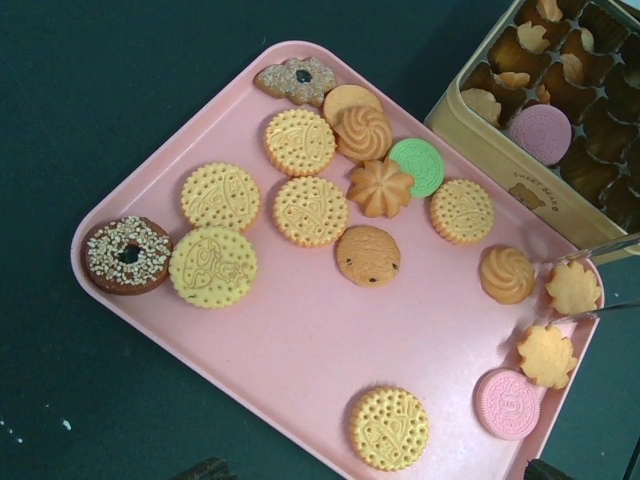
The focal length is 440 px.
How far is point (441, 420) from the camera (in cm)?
27.5
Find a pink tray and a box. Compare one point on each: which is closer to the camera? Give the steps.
Pink tray: pixel (318, 339), depth ≈ 26.7 cm
Box: pixel (639, 107), depth ≈ 34.3 cm
Depths: 26.7 < 34.3
Closer: pink tray
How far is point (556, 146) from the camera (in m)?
0.310
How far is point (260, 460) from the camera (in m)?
0.244
